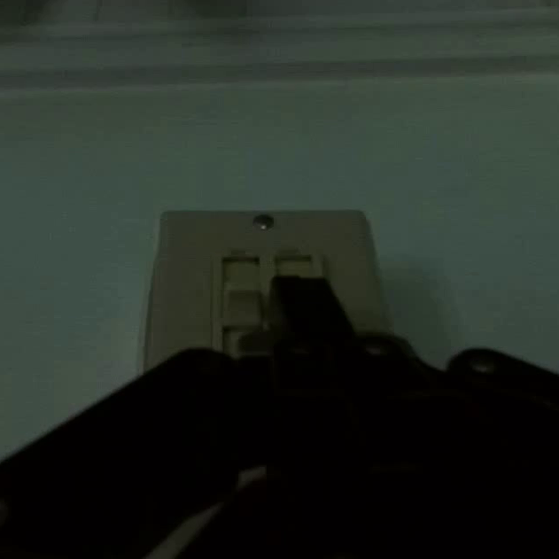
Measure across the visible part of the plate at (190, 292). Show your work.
Actual size ≈ 6.8 cm
Edge pixels: (149, 291), (377, 261)
Apparent size = √((377 - 149)² + (291 - 261)²) = 230 px
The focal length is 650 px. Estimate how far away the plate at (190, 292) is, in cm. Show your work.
Distance from the camera = focal length · actual size / apparent size = 650 · 6.8 / 230 = 19.2 cm
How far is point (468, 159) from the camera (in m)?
0.285
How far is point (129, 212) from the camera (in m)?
0.275
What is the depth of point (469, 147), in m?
0.291
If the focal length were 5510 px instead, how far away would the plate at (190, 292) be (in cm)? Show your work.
Distance from the camera = focal length · actual size / apparent size = 5510 · 6.8 / 230 = 162.9 cm
